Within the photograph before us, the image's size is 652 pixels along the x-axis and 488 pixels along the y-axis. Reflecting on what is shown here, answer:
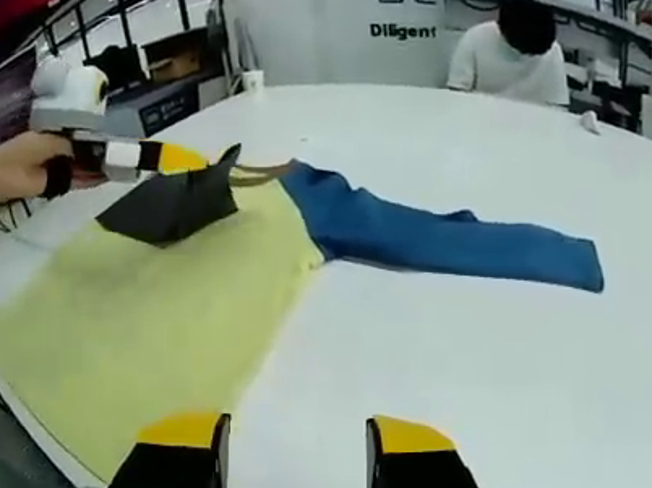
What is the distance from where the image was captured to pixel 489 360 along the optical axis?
0.728 ft

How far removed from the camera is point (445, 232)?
32.2 cm

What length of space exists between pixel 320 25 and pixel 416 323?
2710 mm

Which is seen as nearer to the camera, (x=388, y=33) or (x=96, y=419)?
(x=96, y=419)

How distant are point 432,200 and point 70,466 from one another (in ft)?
1.486

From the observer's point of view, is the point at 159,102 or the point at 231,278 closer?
the point at 231,278

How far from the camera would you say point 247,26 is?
7.532ft

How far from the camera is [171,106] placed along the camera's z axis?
7.014ft

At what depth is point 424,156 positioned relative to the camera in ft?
1.707

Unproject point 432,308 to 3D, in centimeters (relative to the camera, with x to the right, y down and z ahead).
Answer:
(8.8, 5.2, 26.9)

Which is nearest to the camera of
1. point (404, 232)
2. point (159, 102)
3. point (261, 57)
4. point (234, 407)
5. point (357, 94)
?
point (234, 407)

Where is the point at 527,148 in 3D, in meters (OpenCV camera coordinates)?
(0.385, -0.182, 0.550)

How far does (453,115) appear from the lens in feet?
2.330

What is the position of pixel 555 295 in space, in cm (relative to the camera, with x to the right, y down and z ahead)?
(21.5, 4.4, 26.4)

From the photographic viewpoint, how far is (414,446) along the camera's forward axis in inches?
3.29

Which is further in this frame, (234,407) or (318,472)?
(234,407)

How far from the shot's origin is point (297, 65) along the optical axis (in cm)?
246.1

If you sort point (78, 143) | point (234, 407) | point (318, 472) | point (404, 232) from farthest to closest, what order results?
point (404, 232), point (78, 143), point (234, 407), point (318, 472)

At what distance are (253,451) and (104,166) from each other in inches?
10.29

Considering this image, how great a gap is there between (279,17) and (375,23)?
2.424ft

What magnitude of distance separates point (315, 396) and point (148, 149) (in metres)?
0.247

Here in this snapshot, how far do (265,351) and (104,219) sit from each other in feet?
1.142

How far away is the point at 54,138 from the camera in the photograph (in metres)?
0.228
